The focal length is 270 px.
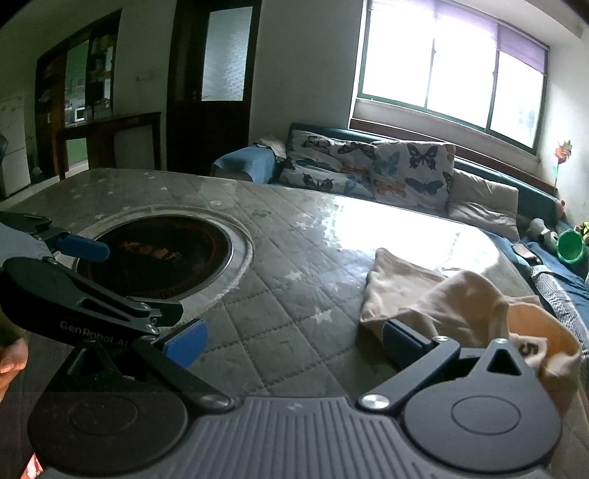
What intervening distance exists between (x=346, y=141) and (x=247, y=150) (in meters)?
0.674

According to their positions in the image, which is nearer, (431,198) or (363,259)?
(363,259)

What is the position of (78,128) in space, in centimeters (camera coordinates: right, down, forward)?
(-179.7, -106.7, 157.3)

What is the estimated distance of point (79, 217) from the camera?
0.410 meters

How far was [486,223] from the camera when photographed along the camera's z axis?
1424 millimetres

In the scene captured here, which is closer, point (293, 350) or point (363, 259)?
point (293, 350)

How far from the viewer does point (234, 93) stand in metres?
2.255

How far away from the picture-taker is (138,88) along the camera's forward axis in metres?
2.019

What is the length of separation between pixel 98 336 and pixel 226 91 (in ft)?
9.192

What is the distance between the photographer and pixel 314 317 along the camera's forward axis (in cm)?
27.2

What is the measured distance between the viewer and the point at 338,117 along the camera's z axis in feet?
5.966

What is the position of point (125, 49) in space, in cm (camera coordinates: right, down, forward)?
(-173.5, -212.6, 180.5)

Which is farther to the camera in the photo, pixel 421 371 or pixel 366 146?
pixel 366 146

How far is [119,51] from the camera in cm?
181.7

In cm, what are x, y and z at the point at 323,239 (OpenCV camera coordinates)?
(4.4, -2.6, 41.5)

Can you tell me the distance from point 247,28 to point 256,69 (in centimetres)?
69.3

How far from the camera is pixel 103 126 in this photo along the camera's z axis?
1.618m

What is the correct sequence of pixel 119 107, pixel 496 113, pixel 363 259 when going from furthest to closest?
pixel 119 107 > pixel 496 113 > pixel 363 259

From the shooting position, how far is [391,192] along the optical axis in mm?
1615

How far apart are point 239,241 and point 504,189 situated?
6.473 feet

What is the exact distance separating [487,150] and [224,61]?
2704 mm

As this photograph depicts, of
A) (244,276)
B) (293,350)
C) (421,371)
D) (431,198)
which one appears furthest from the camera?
(431,198)

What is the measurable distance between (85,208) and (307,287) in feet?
1.597
